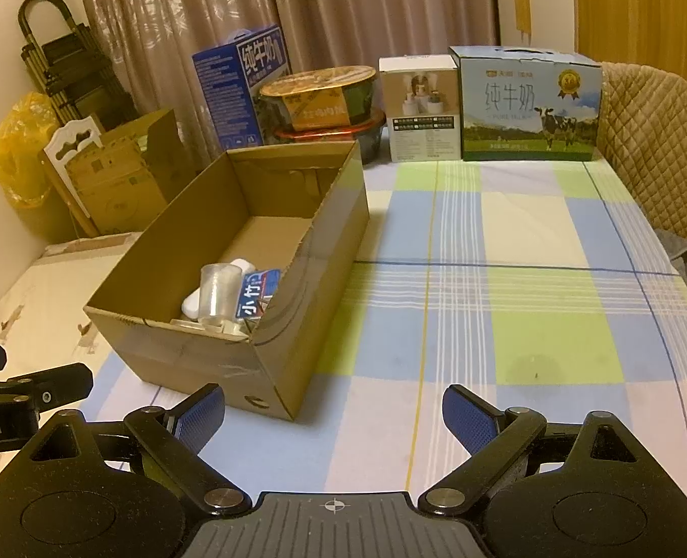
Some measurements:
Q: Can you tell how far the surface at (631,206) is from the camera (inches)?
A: 19.5 in
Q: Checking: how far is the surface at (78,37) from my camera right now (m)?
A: 1.287 m
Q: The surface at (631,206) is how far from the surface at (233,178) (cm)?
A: 66.3 cm
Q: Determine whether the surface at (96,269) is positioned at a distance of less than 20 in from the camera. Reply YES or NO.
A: NO
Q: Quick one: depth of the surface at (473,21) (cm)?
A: 122.0 cm
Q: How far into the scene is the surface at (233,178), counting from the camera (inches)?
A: 22.1 in
